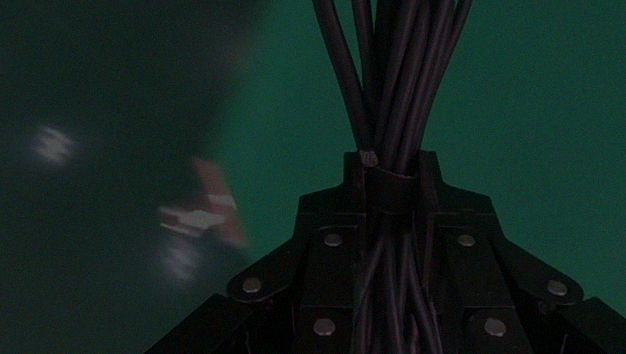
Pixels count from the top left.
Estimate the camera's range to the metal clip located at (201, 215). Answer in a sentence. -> From the viewpoint of this photo, the metal clip located at (201, 215) is 0.501 m away.
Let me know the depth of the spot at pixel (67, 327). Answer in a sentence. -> The range from the camera to the spot at pixel (67, 327) is 0.648 m.
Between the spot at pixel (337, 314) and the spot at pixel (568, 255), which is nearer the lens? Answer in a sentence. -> The nearer to the camera, of the spot at pixel (568, 255) and the spot at pixel (337, 314), is the spot at pixel (337, 314).
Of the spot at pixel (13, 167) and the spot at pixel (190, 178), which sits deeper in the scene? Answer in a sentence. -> Of the spot at pixel (13, 167) and the spot at pixel (190, 178), the more distant from the viewpoint is the spot at pixel (13, 167).
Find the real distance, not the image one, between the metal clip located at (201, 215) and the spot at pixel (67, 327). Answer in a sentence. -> The direct distance between the metal clip located at (201, 215) and the spot at pixel (67, 327) works out to 0.268 m.
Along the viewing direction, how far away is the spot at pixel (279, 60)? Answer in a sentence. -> The camera sees the spot at pixel (279, 60) at a depth of 0.427 m.
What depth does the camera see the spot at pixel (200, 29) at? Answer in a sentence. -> Measured from the camera, the spot at pixel (200, 29) is 0.464 m away.
